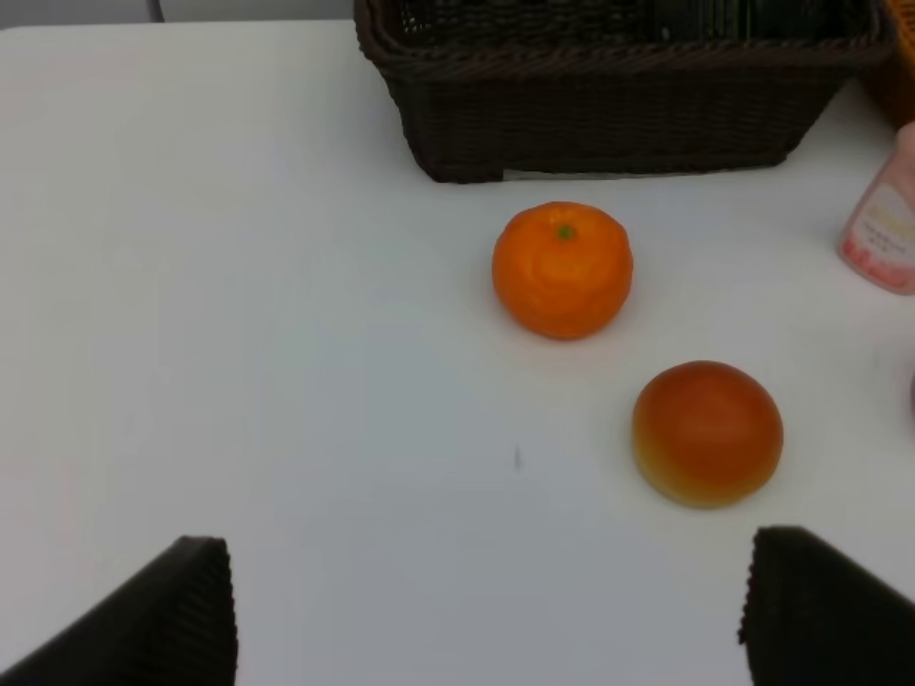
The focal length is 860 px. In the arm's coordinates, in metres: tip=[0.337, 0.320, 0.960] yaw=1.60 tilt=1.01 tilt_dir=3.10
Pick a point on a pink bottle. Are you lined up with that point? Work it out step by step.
Pink bottle: pixel (878, 239)
Where the gripper would land, going straight down: below the picture
Offset right in the picture ≈ 0.227 m
Offset up in the picture ≈ 0.247 m
Picture right, in the arm's axes = (cos(yaw), sin(yaw)) = (cos(1.60), sin(1.60)) = (-0.029, 1.000)
Picture up, in the arm's axes = (-sin(yaw), cos(yaw)) = (-1.000, -0.029)
Move = offset right × picture right + offset up × picture up = 0.227 × (-0.029, 1.000) + 0.247 × (-1.000, -0.029) = (-0.254, 0.220) m
New position = tip + move = (0.337, 0.320) + (-0.254, 0.220) = (0.083, 0.540) m
Distance to move = √((-0.254)² + 0.220²) = 0.336 m
Lined up (within 0.02 m)? 0.336 ≥ 0.02, so no
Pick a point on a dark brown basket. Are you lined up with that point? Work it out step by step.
Dark brown basket: pixel (554, 86)
Where the gripper would land, going straight down: below the picture
Offset right in the picture ≈ 0.062 m
Offset up in the picture ≈ 0.314 m
Picture right, in the arm's axes = (cos(yaw), sin(yaw)) = (cos(1.60), sin(1.60)) = (-0.029, 1.000)
Picture up, in the arm's axes = (-sin(yaw), cos(yaw)) = (-1.000, -0.029)
Move = offset right × picture right + offset up × picture up = 0.062 × (-0.029, 1.000) + 0.314 × (-1.000, -0.029) = (-0.316, 0.053) m
New position = tip + move = (0.337, 0.320) + (-0.316, 0.053) = (0.021, 0.373) m
Distance to move = √((-0.316)² + 0.053²) = 0.320 m
Lined up (within 0.02 m)? 0.320 ≥ 0.02, so no
